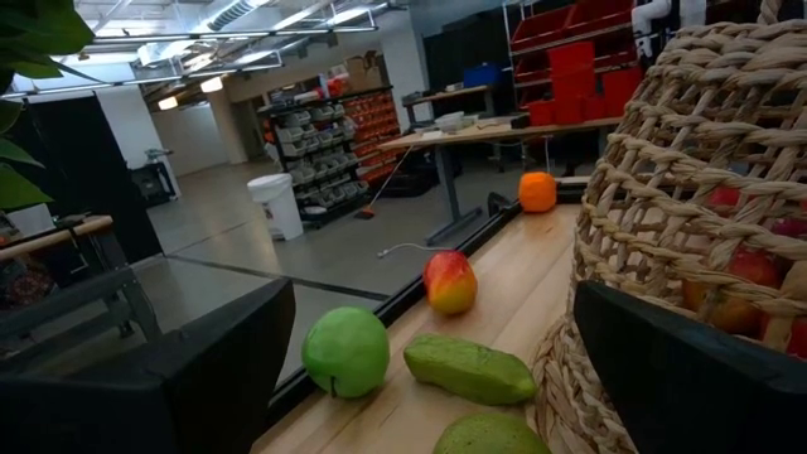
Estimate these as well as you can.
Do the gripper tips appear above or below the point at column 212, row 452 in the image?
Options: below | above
above
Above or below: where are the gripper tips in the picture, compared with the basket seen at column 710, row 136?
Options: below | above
below
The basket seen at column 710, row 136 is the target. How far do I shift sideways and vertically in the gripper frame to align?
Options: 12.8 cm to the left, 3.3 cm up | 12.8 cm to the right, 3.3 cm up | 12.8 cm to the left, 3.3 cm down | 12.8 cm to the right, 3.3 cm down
12.8 cm to the right, 3.3 cm up
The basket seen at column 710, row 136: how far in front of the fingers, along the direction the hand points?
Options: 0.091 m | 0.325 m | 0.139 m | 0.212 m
0.091 m
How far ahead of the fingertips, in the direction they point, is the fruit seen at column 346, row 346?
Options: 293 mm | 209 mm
209 mm
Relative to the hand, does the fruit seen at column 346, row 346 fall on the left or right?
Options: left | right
left
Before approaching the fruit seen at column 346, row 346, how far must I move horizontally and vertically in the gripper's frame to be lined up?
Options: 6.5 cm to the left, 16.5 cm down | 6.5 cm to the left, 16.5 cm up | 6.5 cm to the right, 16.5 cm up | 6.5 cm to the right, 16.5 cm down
6.5 cm to the left, 16.5 cm down
